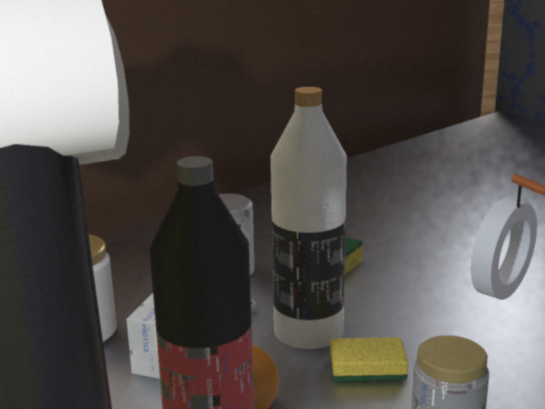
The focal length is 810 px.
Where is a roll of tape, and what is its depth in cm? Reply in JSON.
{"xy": [493, 244], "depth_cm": 85.9}
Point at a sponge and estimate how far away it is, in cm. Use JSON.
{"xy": [368, 359], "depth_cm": 92.4}
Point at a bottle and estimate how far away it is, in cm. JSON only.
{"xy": [202, 298], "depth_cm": 69.0}
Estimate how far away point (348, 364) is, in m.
0.918
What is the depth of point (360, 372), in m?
0.922
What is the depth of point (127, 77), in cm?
135.0
